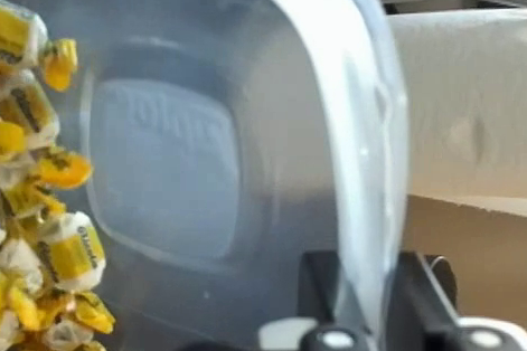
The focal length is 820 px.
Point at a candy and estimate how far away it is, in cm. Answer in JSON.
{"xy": [68, 243], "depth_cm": 19.4}
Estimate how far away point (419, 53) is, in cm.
54.5
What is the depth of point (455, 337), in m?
0.131
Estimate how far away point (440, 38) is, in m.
0.542
